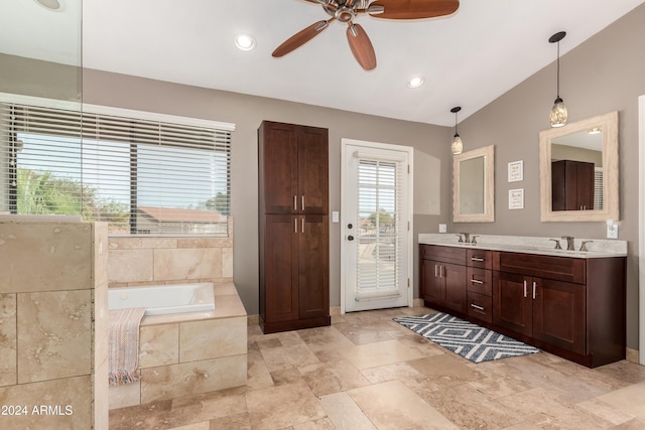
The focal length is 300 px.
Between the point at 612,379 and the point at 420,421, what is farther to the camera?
the point at 612,379

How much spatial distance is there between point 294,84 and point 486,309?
126 inches

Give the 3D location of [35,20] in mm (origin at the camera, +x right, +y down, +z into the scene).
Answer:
(-926, -628, 970)

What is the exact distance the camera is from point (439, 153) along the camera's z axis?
4.39 meters

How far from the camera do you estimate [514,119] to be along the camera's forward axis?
3.56 meters

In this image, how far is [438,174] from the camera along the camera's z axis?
438cm

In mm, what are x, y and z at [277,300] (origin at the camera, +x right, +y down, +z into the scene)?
(-471, 899, 3152)

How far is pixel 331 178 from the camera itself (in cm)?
376

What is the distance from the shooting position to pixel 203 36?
2568 mm

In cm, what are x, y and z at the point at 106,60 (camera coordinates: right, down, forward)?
(-200, -143, 278)

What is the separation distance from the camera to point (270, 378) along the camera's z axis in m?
2.26

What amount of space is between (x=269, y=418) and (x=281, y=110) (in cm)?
302

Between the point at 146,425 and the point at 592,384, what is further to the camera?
the point at 592,384

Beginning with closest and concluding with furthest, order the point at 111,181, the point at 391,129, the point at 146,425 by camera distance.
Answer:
the point at 146,425
the point at 111,181
the point at 391,129

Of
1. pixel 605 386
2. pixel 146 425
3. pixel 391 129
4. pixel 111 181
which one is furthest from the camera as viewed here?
pixel 391 129

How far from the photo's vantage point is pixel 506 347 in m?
2.78

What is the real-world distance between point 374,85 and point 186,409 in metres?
3.40

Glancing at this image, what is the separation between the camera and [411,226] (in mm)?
4188

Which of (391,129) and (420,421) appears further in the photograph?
(391,129)

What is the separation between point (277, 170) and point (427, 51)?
6.19ft

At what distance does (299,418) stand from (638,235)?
120 inches

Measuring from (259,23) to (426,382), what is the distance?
3090 mm

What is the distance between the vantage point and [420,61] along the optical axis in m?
3.06
